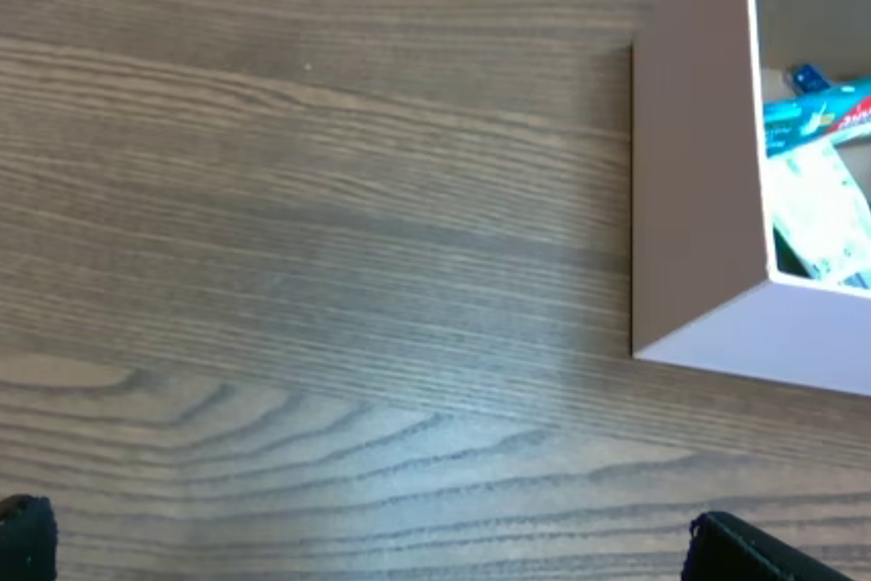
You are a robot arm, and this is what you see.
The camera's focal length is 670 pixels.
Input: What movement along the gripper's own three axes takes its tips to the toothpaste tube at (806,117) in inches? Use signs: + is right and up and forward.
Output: [8.0, 0.6, 9.4]
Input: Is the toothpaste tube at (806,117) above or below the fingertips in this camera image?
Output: above
